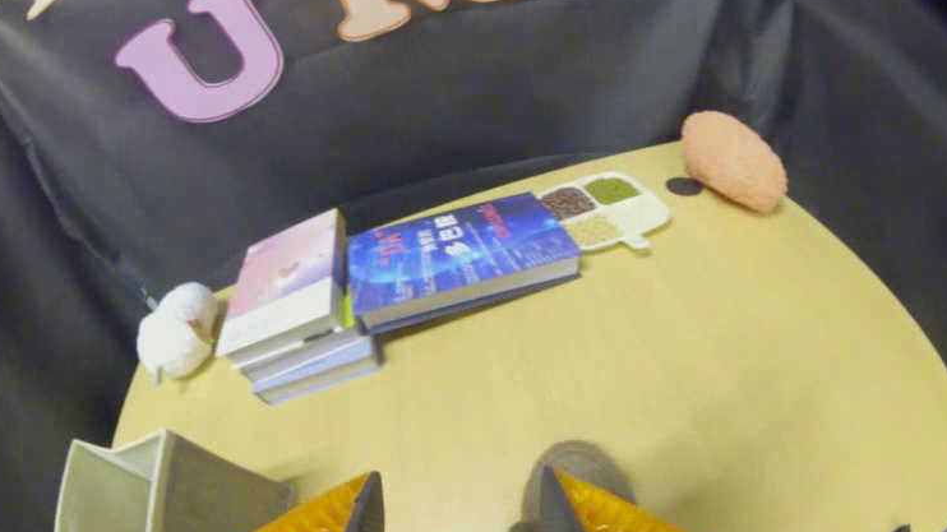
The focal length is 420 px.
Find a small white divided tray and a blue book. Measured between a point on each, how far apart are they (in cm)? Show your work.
Small white divided tray: at (601, 223), depth ~ 51.9 cm
Blue book: at (483, 253), depth ~ 48.1 cm
Gap in the image plane ~ 17.1 cm
Depth gap = 51.9 - 48.1 = 3.8 cm
Distance = sqrt(gap in the image plane**2 + depth gap**2) = sqrt(17.1**2 + 3.8**2) = 17.5 cm
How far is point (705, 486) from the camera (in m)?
0.274
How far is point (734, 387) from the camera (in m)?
0.324
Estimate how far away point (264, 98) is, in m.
0.554
